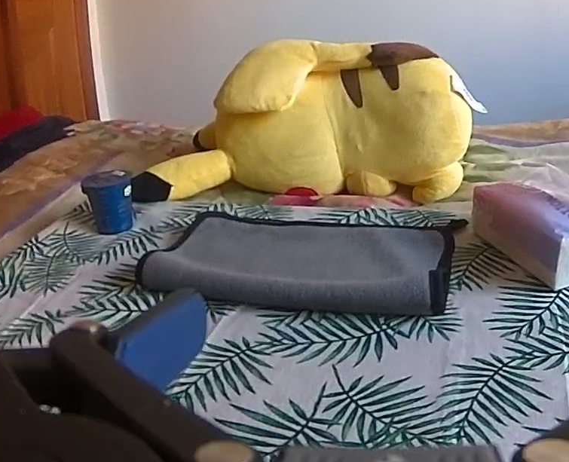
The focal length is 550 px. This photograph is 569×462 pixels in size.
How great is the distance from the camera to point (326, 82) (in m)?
0.78

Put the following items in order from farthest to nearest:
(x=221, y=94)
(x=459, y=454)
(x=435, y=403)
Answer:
(x=221, y=94)
(x=435, y=403)
(x=459, y=454)

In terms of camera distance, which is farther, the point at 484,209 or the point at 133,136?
the point at 133,136

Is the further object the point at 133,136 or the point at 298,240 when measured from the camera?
the point at 133,136

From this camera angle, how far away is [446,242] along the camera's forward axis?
1.832ft

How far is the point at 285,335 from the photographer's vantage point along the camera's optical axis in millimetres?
456

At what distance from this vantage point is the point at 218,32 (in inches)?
72.45

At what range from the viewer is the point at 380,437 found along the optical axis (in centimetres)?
33.7

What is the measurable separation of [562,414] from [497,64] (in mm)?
1489

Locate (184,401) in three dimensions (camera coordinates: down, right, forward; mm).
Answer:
(123, -75, 388)

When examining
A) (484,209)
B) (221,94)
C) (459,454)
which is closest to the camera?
(459,454)

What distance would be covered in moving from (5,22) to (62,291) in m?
0.72

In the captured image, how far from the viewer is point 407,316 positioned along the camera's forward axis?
460 mm

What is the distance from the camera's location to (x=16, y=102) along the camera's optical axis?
3.428 ft

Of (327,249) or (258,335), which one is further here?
(327,249)

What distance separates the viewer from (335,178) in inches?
30.95

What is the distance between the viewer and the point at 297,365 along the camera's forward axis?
1.363 feet

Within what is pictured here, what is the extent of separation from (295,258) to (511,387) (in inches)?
10.40

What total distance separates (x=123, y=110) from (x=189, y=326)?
2.12m

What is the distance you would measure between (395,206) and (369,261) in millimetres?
222

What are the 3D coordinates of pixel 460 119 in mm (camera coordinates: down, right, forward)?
(-151, 239, 724)

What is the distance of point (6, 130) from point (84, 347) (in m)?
1.08

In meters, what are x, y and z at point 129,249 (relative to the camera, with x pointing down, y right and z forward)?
(0.025, -0.182, 0.636)
